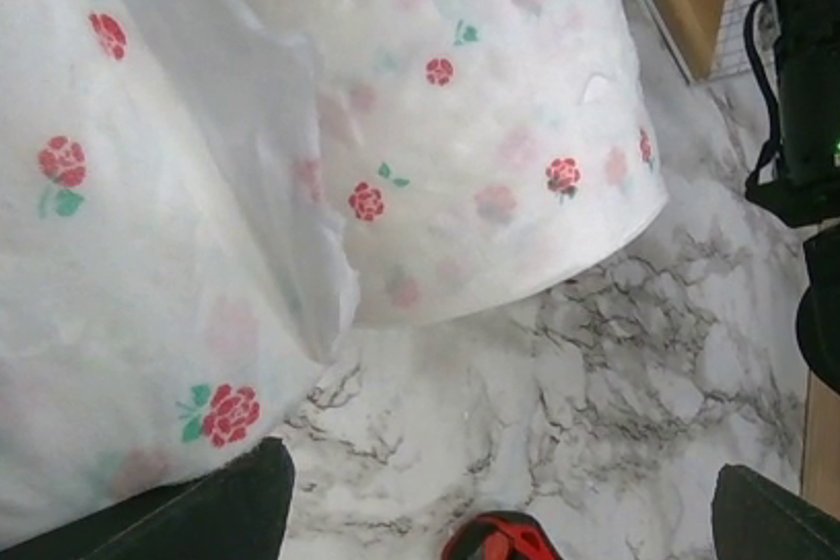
the red-and-black utility knife separation from fingertips:
16.2 centimetres
